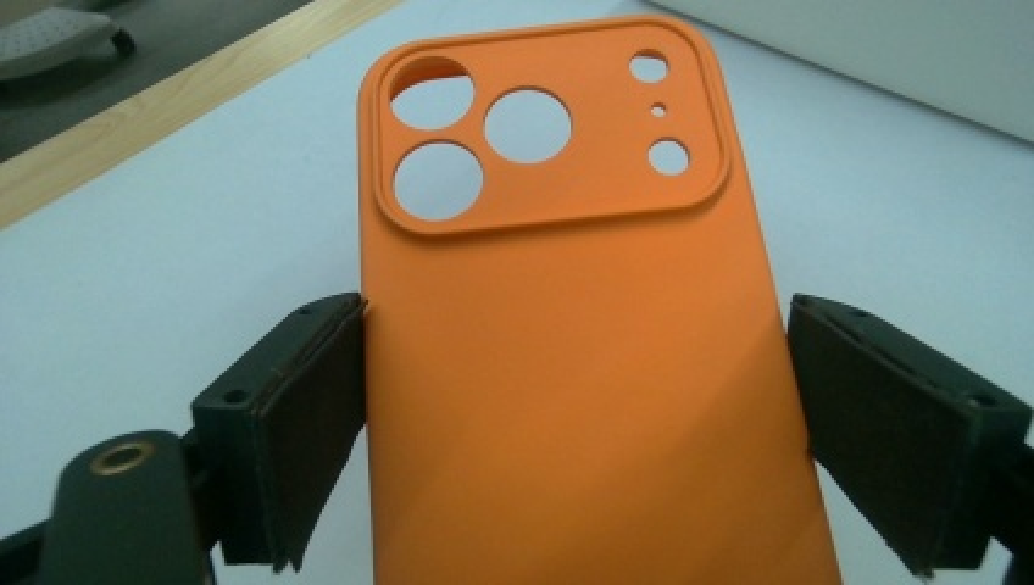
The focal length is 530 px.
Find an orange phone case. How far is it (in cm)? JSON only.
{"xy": [591, 457], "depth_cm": 8.1}
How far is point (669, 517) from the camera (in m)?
0.078
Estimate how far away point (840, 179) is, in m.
0.252
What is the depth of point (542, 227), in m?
0.089
